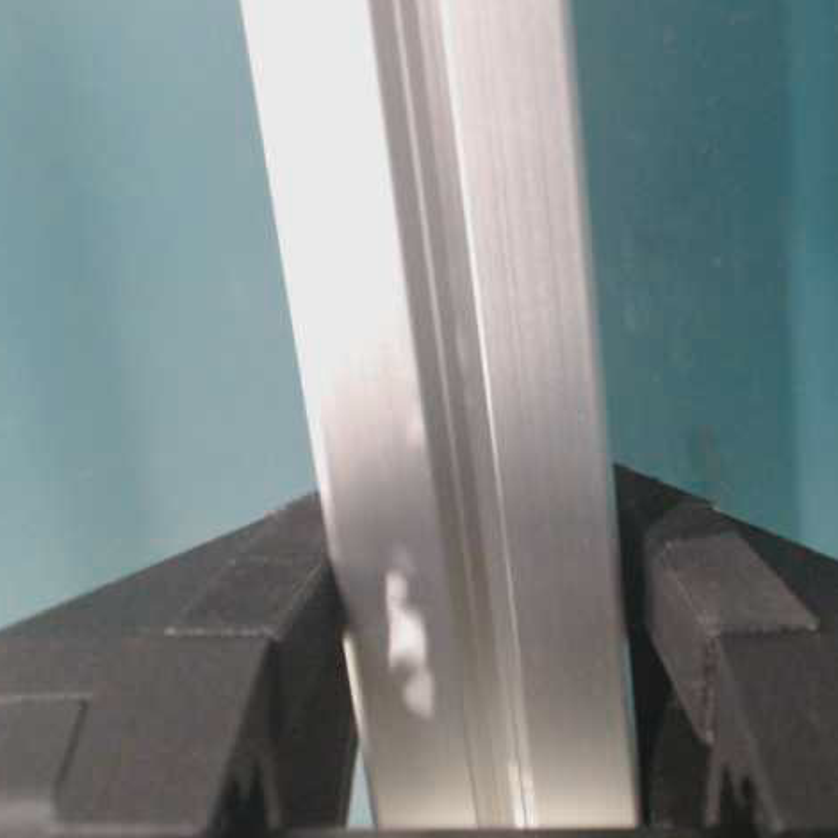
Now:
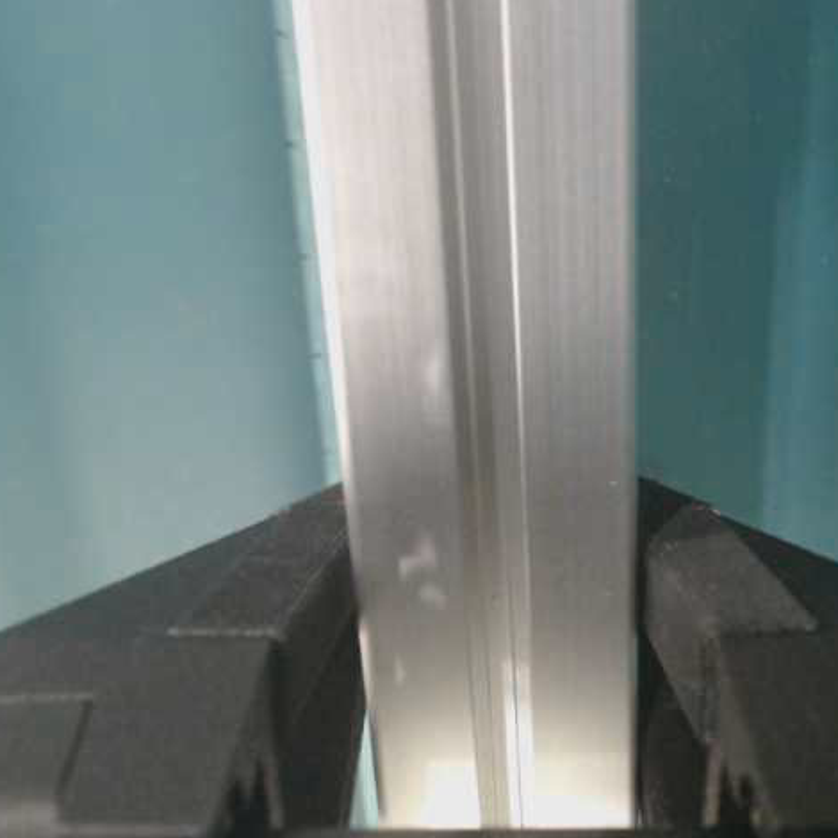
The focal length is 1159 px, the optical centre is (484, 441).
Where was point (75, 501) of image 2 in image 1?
[128, 459]
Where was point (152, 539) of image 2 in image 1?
[202, 495]
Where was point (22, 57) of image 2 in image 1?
[80, 25]
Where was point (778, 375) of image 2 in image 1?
[809, 303]
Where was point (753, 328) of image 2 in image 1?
[781, 257]
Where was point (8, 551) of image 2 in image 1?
[63, 513]
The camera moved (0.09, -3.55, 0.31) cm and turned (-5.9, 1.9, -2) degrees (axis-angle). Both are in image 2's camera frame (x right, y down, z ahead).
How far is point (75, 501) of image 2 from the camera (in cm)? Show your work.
In image 1: (128, 459)
Lens distortion: small
With the camera's turn undone = (128, 459) rotated by (5.9, -1.9, 2) degrees = (86, 326)
Shift in y = 326 − 501 = -175 px
Pixels from centre = 326 − 441 = -115 px
Depth = (focal length × move down − pixels from centre × move ahead) ÷ shift = (1159 × (-3.55) − (-115) × 0.31) ÷ (-175) = (-4114.45 − (-35.65)) ÷ (-175) = -4078.8 ÷ (-175) = 23.3 cm
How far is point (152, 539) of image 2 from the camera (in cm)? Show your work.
In image 1: (202, 495)
Lens distortion: small
With the camera's turn undone = (202, 495) rotated by (5.9, -1.9, 2) degrees = (161, 365)
Shift in y = 365 − 539 = -174 px
Pixels from centre = 365 − 441 = -76 px
Depth = (focal length × move down − pixels from centre × move ahead) ÷ shift = (1159 × (-3.55) − (-76) × 0.31) ÷ (-174) = (-4114.45 − (-23.56)) ÷ (-174) = -4090.89 ÷ (-174) = 23.5 cm
